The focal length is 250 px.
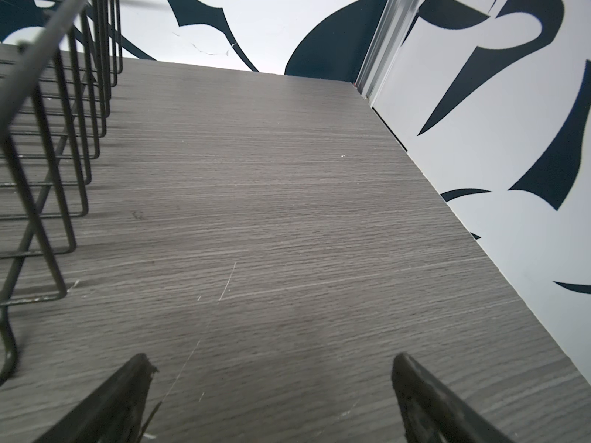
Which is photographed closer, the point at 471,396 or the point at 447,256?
the point at 471,396

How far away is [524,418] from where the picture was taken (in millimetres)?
164

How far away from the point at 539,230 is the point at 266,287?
0.933 ft

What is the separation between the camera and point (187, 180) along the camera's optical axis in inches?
8.23

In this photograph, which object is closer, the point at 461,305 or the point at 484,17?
the point at 461,305

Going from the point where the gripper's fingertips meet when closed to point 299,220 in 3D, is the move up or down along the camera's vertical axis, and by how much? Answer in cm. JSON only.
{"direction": "up", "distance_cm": 5.1}

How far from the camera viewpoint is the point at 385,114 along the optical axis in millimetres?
460

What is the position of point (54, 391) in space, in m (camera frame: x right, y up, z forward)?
(-0.115, -0.076, 0.107)

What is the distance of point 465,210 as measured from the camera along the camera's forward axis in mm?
337

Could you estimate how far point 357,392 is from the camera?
0.477 ft

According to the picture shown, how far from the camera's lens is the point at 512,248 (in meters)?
0.293

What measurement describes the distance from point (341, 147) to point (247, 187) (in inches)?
5.49

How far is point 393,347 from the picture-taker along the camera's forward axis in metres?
0.168

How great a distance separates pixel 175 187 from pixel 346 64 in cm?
38.9

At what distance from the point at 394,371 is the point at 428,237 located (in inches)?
6.87

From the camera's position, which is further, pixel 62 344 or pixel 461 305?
pixel 461 305

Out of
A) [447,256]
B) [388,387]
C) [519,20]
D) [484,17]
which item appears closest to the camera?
[388,387]

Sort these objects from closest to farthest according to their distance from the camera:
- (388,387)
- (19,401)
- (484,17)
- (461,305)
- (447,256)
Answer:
(19,401)
(388,387)
(461,305)
(447,256)
(484,17)

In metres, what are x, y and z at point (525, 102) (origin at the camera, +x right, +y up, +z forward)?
(0.232, 0.114, 0.278)

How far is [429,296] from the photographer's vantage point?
203mm

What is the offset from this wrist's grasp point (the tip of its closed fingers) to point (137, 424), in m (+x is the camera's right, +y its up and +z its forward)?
(-0.043, -0.013, -0.015)

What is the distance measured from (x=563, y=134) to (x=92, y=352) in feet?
1.311

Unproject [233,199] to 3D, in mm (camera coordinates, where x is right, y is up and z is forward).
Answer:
(-54, 18, 210)

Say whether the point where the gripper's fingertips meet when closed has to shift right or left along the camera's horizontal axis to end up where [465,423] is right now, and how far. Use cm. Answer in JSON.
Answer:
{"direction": "right", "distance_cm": 5.2}

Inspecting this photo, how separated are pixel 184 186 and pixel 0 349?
0.454 ft

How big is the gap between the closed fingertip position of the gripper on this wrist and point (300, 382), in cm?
5.9

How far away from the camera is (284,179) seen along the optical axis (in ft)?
0.800
